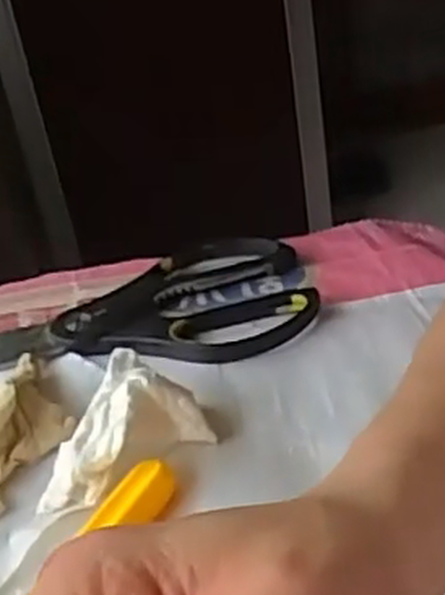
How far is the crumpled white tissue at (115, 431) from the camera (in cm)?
37.8
